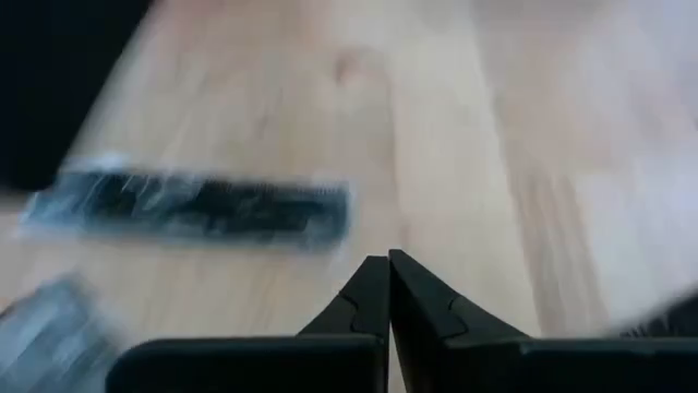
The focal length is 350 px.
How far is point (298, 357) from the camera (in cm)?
3.6
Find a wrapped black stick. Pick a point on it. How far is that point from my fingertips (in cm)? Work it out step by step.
Where the fingertips would meet: at (384, 262), depth ≈ 11.0 cm
Wrapped black stick: at (187, 207), depth ≈ 13.8 cm
Ahead = object depth - fingertip depth = 13.8 - 11.0 = 2.8 cm
Right of the fingertips ≈ -7.5 cm
Down from the fingertips ≈ -1.6 cm
Total distance = √(ahead² + right² + down²) = √(2.8² + (-7.5)² + (-1.6)²) = 8.2 cm
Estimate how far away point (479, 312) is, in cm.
6.7
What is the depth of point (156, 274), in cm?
12.7
